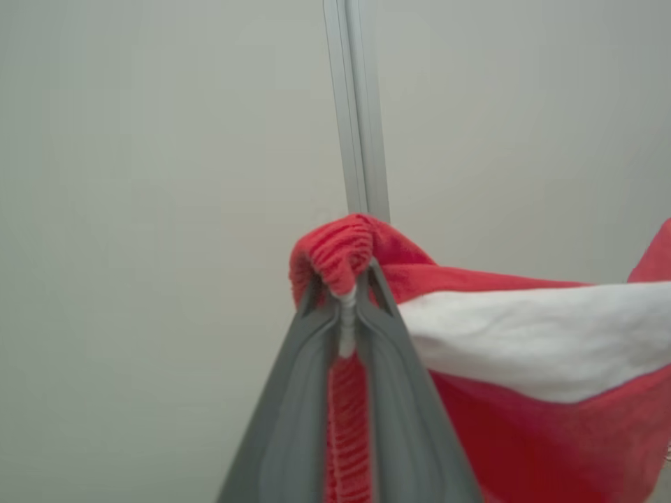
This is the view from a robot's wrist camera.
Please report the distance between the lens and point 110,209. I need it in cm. 40.3
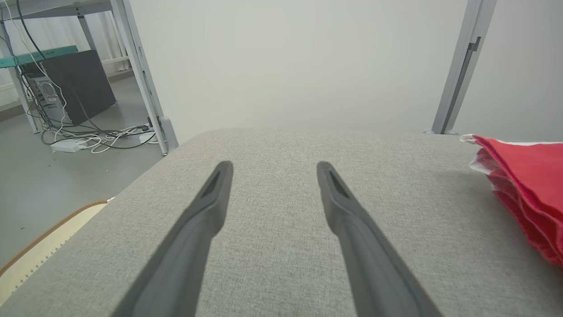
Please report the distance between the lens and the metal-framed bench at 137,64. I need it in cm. 83.2
